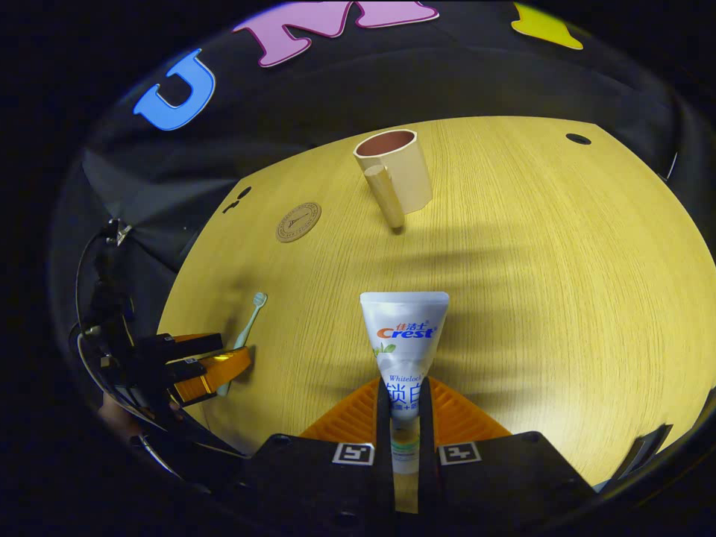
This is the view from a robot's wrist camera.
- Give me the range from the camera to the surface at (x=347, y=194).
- roughly 38.4 cm
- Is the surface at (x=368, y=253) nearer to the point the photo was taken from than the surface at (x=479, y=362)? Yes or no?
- no
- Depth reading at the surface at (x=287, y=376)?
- roughly 23.8 cm
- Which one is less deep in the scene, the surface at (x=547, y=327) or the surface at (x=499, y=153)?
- the surface at (x=547, y=327)
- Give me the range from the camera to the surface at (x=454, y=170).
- roughly 31.4 cm
